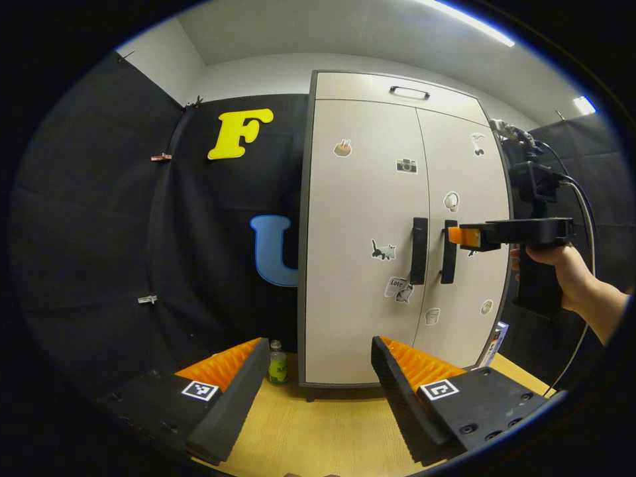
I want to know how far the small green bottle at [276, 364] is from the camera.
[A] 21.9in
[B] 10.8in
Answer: A
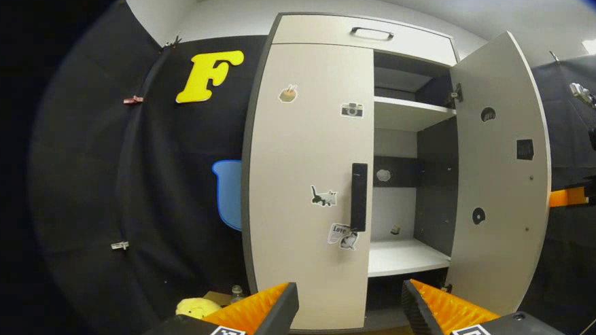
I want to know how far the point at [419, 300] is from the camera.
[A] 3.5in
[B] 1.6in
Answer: A
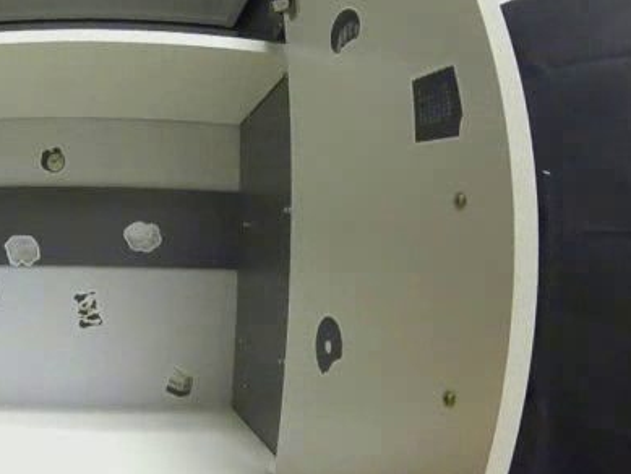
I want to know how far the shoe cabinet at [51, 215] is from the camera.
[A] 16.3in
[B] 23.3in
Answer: B
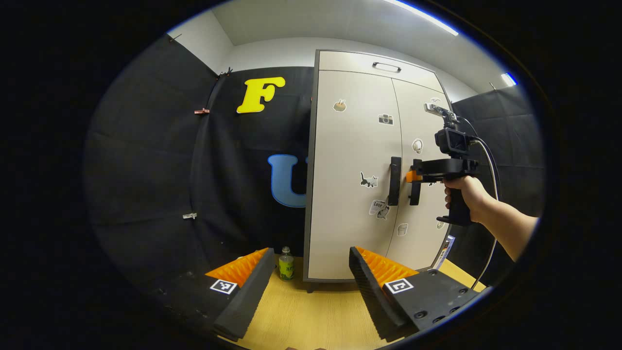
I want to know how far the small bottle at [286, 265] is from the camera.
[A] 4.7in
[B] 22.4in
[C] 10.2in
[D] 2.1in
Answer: B
